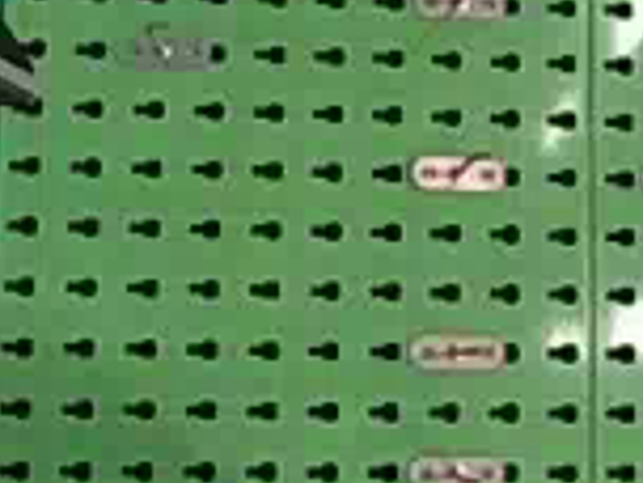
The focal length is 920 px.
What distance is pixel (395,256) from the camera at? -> around 76.0 cm
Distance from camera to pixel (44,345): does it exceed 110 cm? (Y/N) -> N
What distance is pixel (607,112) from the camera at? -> around 77.0 cm
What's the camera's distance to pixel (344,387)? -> around 74.6 cm
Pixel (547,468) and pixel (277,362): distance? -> around 24.1 cm
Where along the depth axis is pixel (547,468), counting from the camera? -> around 73.3 cm
